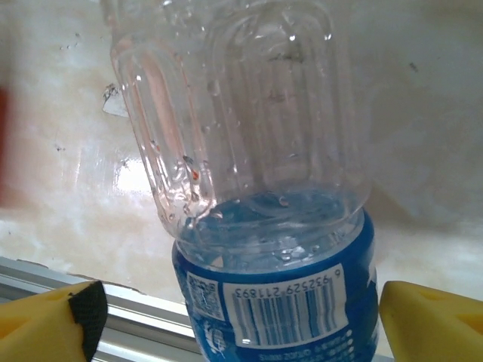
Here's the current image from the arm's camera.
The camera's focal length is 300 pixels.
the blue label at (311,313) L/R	right
